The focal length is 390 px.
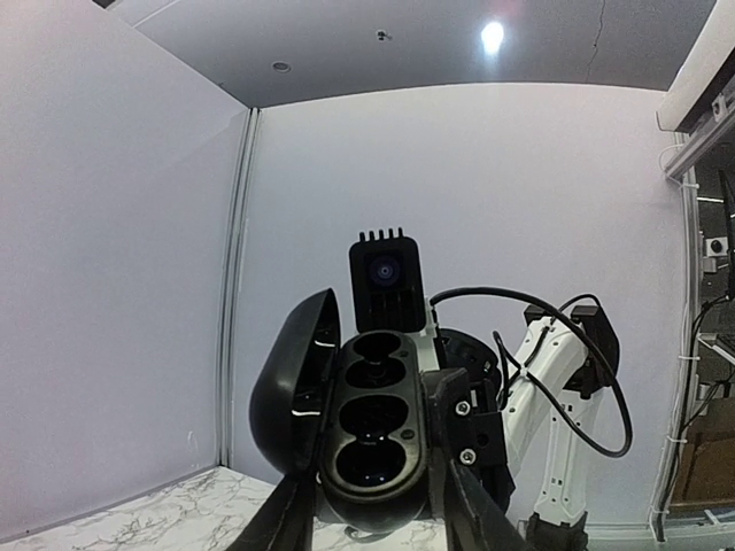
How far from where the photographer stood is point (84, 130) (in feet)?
1.70

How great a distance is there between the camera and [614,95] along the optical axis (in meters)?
0.65

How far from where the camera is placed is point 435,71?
7.313 feet

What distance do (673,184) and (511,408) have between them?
24.84 inches

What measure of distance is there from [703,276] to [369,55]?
223.2 cm

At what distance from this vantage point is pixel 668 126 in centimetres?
48.2

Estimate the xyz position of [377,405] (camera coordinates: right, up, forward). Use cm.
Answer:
(0.1, -3.3, 10.1)

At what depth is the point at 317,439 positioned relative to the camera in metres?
0.09

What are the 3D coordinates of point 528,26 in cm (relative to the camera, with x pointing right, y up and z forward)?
(85.0, 141.5, 170.2)

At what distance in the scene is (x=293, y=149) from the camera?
0.91 m

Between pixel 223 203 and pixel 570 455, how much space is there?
90.1cm

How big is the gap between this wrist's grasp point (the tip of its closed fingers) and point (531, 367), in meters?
0.29

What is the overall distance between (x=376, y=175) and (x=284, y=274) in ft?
1.02

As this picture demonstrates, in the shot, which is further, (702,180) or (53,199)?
(702,180)

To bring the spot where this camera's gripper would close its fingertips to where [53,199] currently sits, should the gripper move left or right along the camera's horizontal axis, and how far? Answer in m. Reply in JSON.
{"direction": "left", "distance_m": 0.536}

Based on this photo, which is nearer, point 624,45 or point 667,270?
point 667,270

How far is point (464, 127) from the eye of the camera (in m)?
0.76

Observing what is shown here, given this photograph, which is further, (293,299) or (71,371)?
(293,299)

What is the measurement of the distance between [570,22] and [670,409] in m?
2.00

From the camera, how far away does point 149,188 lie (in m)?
0.69

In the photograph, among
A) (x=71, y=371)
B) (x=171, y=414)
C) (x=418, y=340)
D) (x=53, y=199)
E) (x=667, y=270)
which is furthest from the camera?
(x=171, y=414)

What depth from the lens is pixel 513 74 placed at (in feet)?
6.92

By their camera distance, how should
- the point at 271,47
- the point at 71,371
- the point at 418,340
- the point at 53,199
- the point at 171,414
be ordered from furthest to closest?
the point at 271,47 → the point at 171,414 → the point at 71,371 → the point at 53,199 → the point at 418,340

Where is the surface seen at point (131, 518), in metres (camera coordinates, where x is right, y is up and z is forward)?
(-0.443, -0.428, 0.521)

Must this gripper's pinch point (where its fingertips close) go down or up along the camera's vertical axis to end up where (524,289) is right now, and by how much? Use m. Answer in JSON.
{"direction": "up", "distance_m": 0.041}

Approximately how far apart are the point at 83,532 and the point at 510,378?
0.70 m

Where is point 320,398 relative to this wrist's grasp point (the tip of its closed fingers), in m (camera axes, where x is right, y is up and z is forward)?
(-0.015, 0.023, 0.005)
